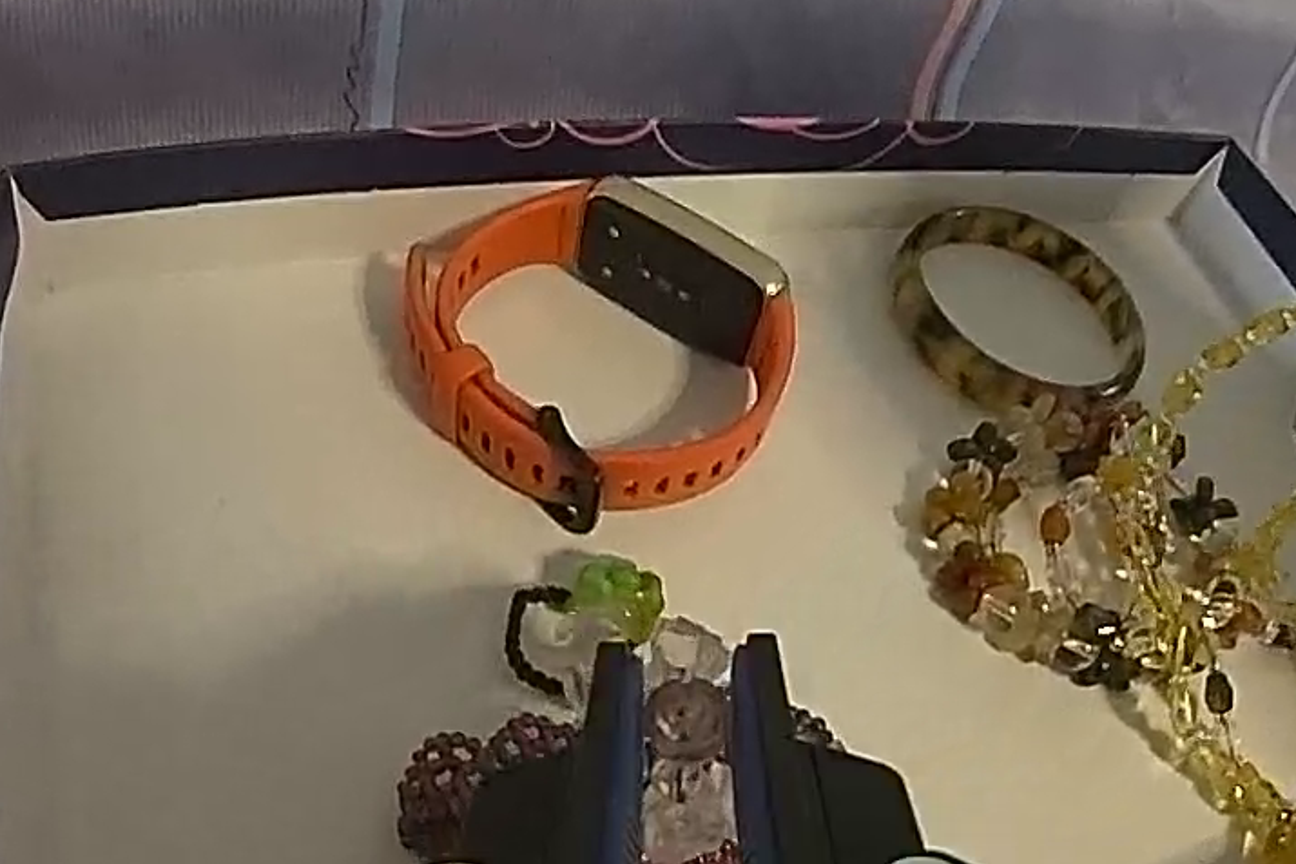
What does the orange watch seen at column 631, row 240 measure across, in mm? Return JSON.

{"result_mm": 68}

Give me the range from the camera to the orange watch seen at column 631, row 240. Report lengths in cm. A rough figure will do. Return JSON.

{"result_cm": 21}

